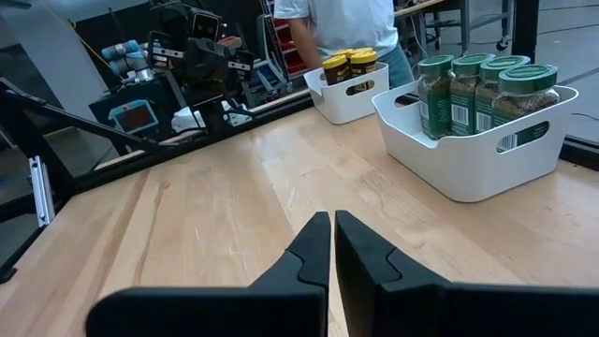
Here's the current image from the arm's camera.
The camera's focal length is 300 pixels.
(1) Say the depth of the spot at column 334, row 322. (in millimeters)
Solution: 239 millimeters
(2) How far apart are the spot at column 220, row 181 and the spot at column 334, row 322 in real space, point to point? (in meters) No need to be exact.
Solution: 0.35 meters
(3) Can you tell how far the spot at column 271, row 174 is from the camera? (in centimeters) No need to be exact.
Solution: 49 centimeters
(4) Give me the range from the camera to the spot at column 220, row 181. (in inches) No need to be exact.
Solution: 21 inches
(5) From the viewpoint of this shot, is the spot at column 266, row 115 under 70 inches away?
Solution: yes
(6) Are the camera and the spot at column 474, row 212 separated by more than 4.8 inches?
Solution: yes
